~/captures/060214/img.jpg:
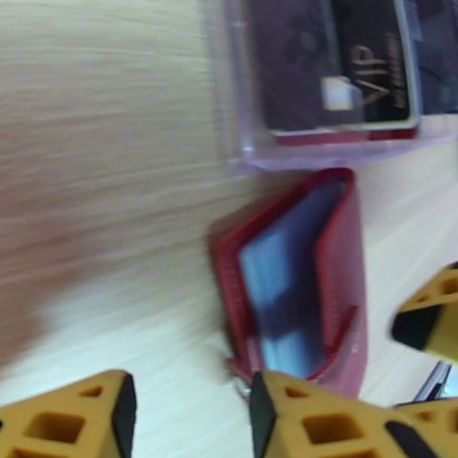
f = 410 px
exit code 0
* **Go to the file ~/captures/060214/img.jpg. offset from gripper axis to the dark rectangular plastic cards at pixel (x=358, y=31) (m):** right: 0.053; up: 0.076
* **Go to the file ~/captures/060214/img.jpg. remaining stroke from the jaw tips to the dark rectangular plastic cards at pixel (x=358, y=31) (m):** 0.069
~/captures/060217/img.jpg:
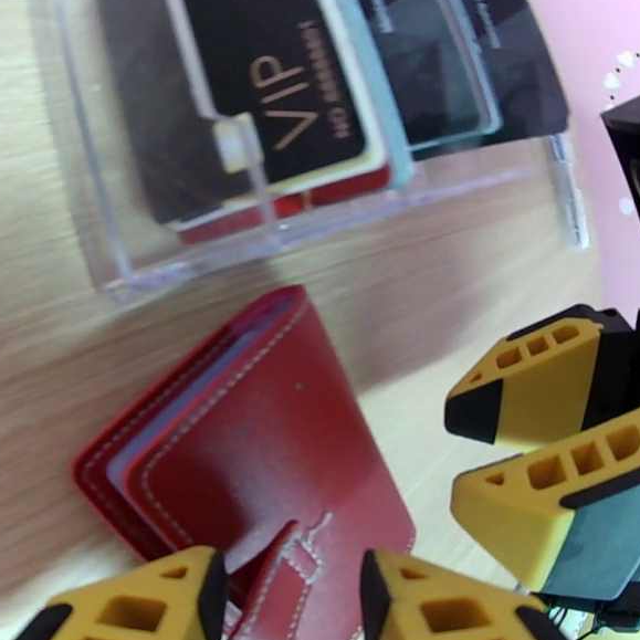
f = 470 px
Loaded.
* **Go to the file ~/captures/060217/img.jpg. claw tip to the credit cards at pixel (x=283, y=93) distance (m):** 0.096
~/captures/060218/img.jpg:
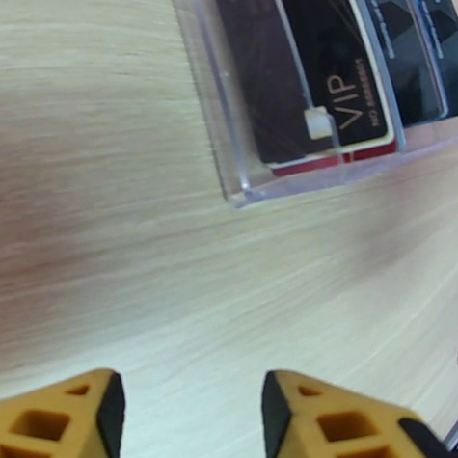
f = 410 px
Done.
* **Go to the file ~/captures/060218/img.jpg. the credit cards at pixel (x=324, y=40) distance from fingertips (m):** 0.119
